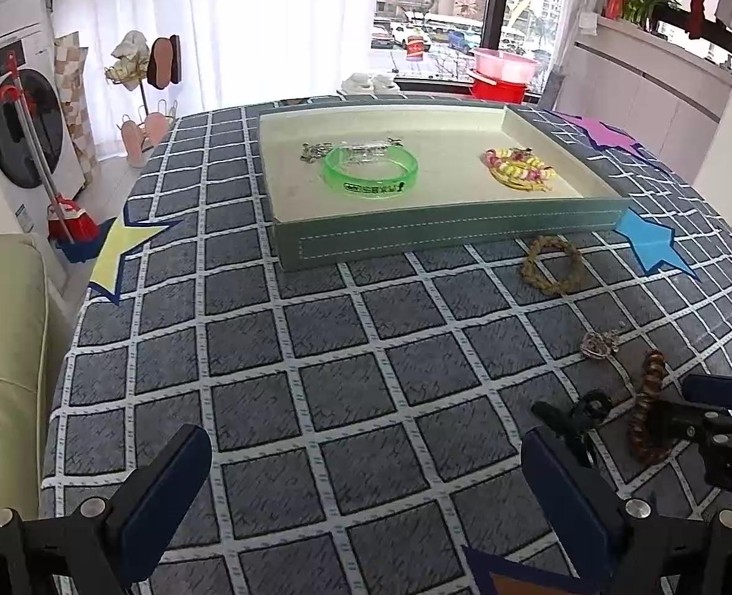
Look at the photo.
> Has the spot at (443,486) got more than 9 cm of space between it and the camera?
Yes
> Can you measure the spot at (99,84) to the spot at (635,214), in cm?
Roughly 208.5 cm in a straight line.
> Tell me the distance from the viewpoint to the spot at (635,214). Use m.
About 0.309 m from the camera.
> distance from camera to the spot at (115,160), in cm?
I'd say 155.0 cm.
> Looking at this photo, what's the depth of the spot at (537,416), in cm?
Depth: 15.7 cm.
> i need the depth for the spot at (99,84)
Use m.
That's 1.266 m.
